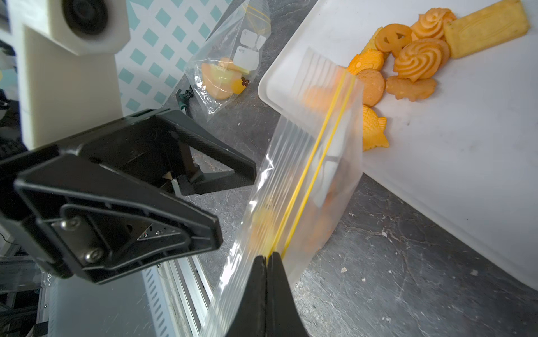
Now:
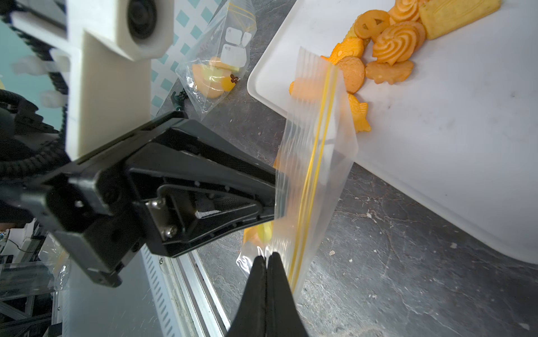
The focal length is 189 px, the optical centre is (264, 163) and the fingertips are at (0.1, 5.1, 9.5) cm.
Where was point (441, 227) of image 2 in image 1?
[461, 252]
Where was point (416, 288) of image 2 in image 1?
[434, 314]
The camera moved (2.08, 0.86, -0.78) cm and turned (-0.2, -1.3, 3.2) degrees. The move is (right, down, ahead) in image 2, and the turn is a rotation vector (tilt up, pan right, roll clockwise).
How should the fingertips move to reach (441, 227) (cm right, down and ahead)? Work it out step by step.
Match in image 1: (461, 252)
Lens distortion: small
Corrected for the turn = (461, 252) rotated by (0.2, 1.3, -3.2) degrees = (475, 242)
Shift in x = 475 - 441 = 34 px
Pixels from centre = 475 - 264 = 211 px
Depth = (focal length · move right - pixels from centre · move ahead) / shift = (189 · 2.08 - 211 · (-0.78)) / 34 = (393.12 - (-164.58)) / 34 = 557.7 / 34 = 16.4 cm
Right of the camera ≈ 15.5 cm
Down from the camera ≈ 5.2 cm
From the fingertips = (right, down, depth) - fingertips = (15.5, 5.2, 16.4) - (0.1, 5.1, 9.5) = (15.4, 0.1, 6.9) cm
If I closed now, would that point be between the fingertips? no
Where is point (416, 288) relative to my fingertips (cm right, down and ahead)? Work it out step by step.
Match in image 1: (434, 314)
Lens distortion: small
Corrected for the turn = (434, 314) rotated by (0.2, 1.3, -3.2) degrees = (450, 306)
Shift in x = 450 - 416 = 34 px
Pixels from centre = 450 - 264 = 186 px
Depth = (focal length · move right - pixels from centre · move ahead) / shift = (189 · 2.08 - 186 · (-0.78)) / 34 = (393.12 - (-145.08)) / 34 = 538.2 / 34 = 15.8 cm
Right of the camera ≈ 12.8 cm
Down from the camera ≈ 9.8 cm
From the fingertips = (right, down, depth) - fingertips = (12.8, 9.8, 15.8) - (0.1, 5.1, 9.5) = (12.7, 4.7, 6.3) cm
If I closed now, would that point be between the fingertips? no
